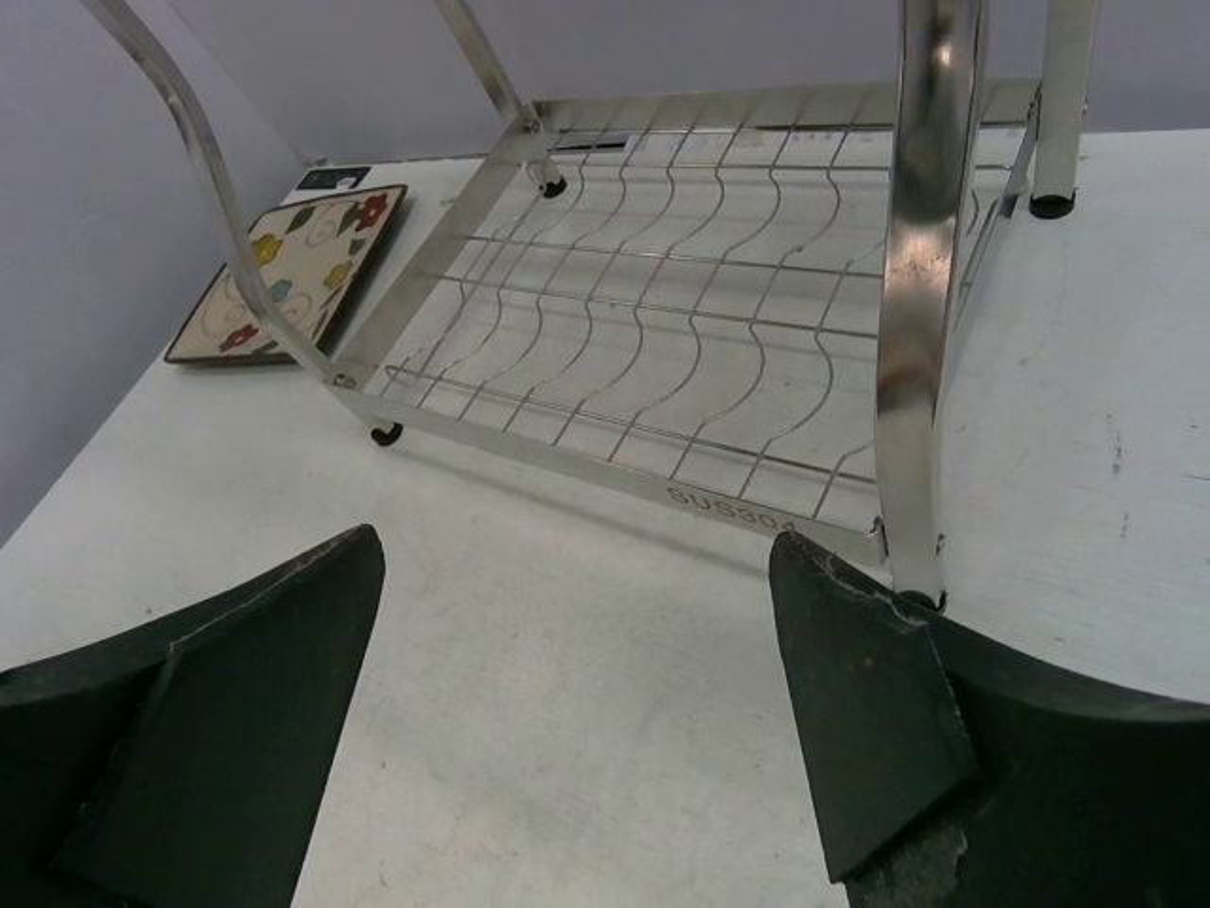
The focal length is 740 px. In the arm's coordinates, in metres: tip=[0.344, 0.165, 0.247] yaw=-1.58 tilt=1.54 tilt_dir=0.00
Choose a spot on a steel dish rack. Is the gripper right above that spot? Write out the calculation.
Steel dish rack: pixel (683, 301)
Going straight down, the gripper lands at: (787, 799)
Gap right in the image ≈ -0.022 m
Gap up in the image ≈ 0.311 m
Image right, in the arm's axes = (cos(yaw), sin(yaw)) = (cos(-1.58), sin(-1.58)) = (-0.009, -1.000)
Image up, in the arm's axes = (-sin(yaw), cos(yaw)) = (1.000, -0.009)
Move = gap right × image right + gap up × image up = -0.022 × (-0.009, -1.000) + 0.311 × (1.000, -0.009) = (0.311, 0.019) m
Goal = tip + move = (0.344, 0.165) + (0.311, 0.019) = (0.655, 0.184) m
Distance to move = √(0.311² + 0.019²) = 0.312 m
Lined up (within 0.02 m)? 0.312 ≥ 0.02, so no
